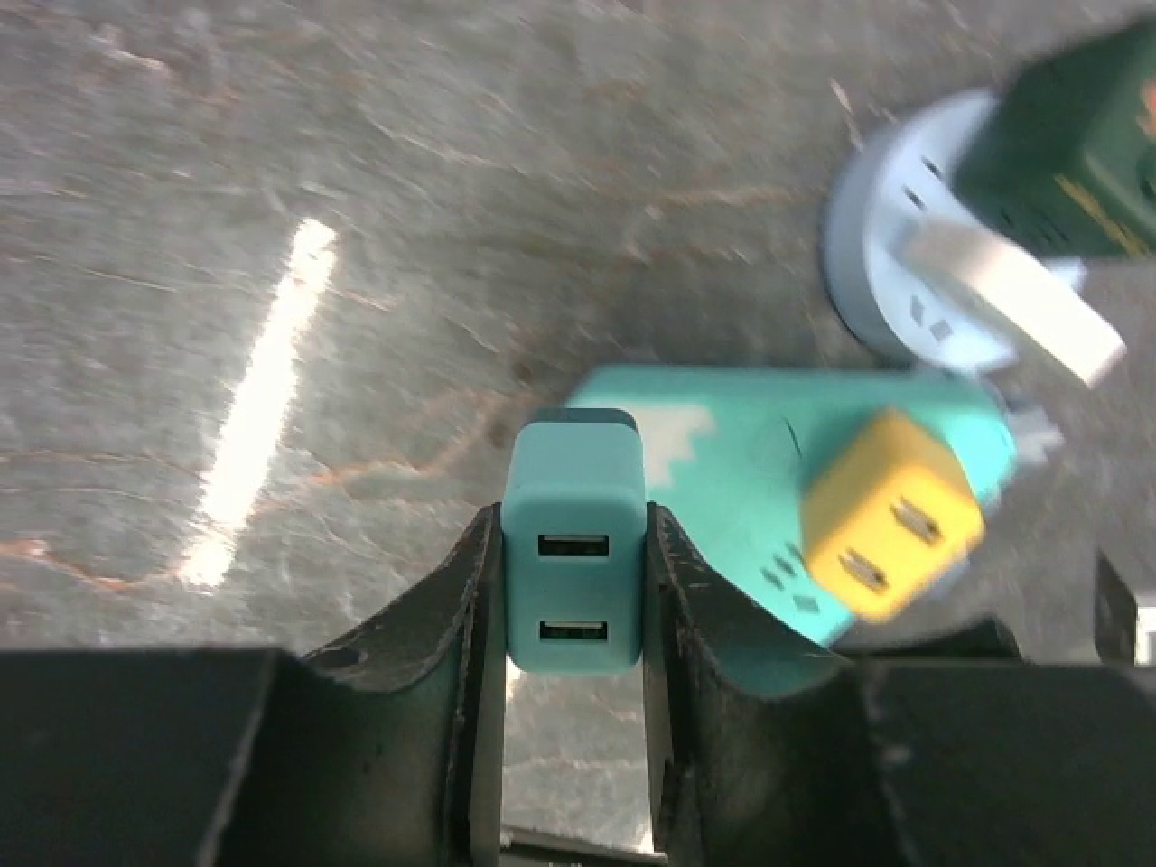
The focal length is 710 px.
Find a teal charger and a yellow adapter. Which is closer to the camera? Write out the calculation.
Teal charger: pixel (575, 483), depth ≈ 12.5 cm
Yellow adapter: pixel (893, 515), depth ≈ 16.5 cm
Comparison: 12.5 < 16.5
Closer to the camera: teal charger
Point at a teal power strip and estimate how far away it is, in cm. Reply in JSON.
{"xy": [736, 441], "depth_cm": 22.0}
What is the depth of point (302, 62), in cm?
22.4
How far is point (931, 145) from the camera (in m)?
0.25
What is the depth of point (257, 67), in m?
0.22
